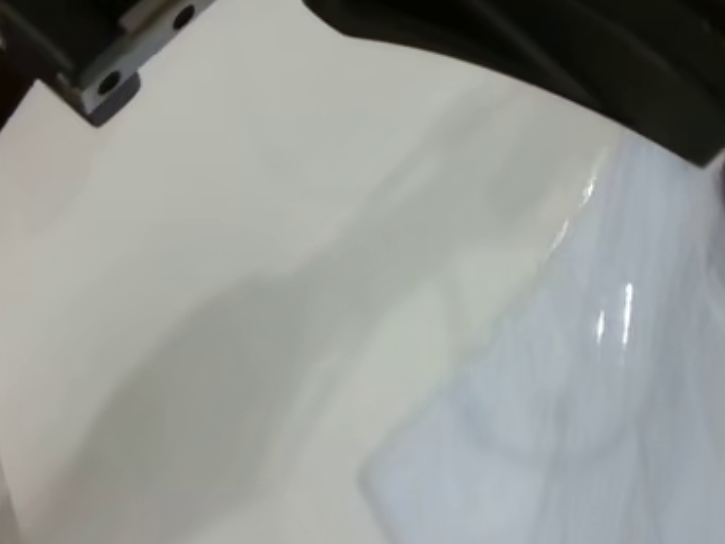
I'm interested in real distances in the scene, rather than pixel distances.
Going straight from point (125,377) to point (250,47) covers 175 millimetres.
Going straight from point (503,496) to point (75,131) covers 431 millimetres.
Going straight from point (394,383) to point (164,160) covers 242 millimetres.
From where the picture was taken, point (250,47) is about 601 millimetres away.
